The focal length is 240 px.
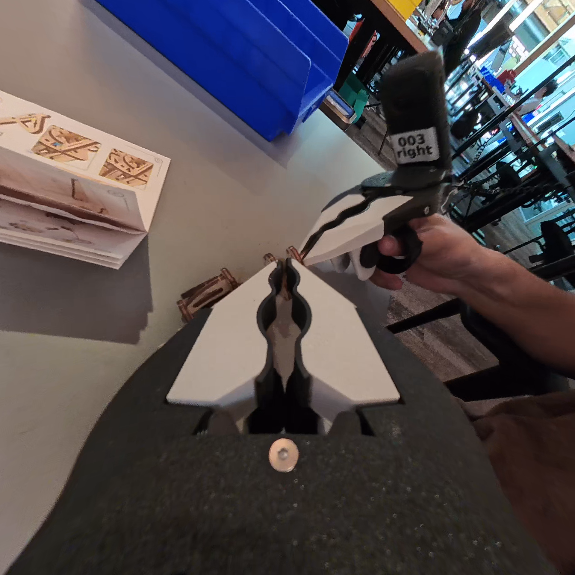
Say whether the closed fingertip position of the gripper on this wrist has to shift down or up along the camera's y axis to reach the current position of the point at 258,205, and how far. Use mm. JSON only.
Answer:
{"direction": "up", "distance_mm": 76}

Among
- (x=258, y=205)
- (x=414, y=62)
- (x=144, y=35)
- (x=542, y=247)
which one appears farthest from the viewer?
(x=542, y=247)

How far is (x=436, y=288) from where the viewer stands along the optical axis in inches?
10.71

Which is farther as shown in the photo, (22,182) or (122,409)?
(22,182)

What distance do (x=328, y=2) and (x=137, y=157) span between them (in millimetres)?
1887

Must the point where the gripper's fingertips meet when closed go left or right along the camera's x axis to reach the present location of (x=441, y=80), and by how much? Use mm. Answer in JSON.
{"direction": "right", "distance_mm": 114}

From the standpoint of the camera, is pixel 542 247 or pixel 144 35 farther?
pixel 542 247

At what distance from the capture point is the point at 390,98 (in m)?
0.20

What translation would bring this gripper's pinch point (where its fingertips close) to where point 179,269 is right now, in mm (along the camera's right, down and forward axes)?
(-85, 0, 38)

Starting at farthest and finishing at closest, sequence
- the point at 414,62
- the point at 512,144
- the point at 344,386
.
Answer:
the point at 512,144 > the point at 414,62 > the point at 344,386

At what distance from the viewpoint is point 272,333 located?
207 mm

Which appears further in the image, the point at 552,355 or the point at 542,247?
the point at 542,247

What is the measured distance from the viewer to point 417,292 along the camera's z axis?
1577mm

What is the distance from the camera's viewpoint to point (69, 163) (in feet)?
0.59

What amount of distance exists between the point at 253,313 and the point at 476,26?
3.46 m

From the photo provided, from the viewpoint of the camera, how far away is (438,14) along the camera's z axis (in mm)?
1884

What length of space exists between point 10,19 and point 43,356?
1.004 ft

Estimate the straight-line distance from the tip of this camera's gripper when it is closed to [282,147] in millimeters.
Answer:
264

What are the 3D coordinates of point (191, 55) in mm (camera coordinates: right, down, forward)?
(-113, -273, 284)

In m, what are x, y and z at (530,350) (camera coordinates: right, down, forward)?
(0.284, 0.073, 0.281)

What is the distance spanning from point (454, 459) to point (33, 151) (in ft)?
0.93

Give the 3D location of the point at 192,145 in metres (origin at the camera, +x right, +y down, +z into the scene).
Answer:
(-0.101, -0.151, 0.256)

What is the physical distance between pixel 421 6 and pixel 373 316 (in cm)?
274.7

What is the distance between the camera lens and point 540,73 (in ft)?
12.51

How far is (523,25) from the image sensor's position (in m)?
3.87

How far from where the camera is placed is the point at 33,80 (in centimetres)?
19.9

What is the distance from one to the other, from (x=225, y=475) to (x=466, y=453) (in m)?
0.05
